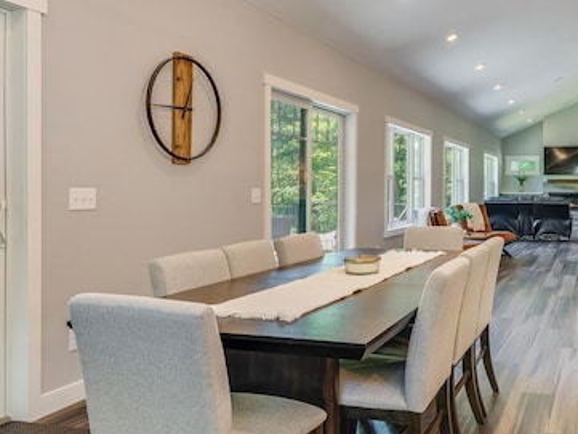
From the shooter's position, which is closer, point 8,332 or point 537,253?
point 8,332

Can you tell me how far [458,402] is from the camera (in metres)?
3.25

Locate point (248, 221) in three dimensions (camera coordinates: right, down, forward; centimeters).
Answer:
(-30, 4, 481)

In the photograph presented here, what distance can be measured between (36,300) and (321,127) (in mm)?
3823

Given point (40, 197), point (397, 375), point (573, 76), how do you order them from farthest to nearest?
point (573, 76) → point (40, 197) → point (397, 375)

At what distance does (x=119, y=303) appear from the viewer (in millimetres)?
1543

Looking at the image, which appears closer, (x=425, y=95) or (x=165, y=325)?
(x=165, y=325)

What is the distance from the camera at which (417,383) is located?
6.50 ft

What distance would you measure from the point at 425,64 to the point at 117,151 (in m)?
5.12

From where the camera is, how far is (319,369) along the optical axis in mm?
2030

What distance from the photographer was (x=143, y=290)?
3777mm

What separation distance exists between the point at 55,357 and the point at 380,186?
16.7 feet

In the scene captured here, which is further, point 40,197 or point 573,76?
point 573,76

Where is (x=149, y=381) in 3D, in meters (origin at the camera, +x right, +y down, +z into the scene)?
(-0.34, 0.41, 1.56)

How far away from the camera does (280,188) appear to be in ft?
17.9

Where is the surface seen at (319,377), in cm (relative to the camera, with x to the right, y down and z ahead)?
(10, 53, 203)

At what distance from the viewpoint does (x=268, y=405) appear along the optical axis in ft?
6.31

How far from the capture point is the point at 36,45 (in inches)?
122

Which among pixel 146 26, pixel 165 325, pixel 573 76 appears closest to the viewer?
pixel 165 325

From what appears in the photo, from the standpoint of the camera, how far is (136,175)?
370 cm

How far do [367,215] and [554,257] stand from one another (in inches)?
171

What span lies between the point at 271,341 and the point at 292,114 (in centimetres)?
408

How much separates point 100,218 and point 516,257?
8003mm
